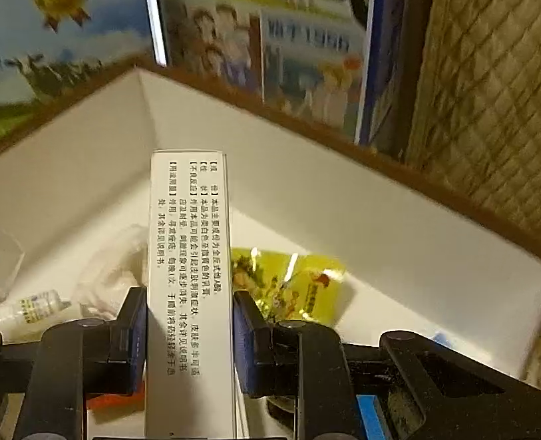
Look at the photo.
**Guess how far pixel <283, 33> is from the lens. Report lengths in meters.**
0.414m

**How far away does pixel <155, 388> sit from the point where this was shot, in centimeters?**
12.4cm

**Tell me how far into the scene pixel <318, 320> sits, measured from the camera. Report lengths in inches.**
13.1in

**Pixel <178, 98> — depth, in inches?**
14.7in

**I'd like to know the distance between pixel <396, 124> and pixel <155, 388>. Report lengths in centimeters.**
49.3cm

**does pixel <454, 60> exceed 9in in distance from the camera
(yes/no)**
yes

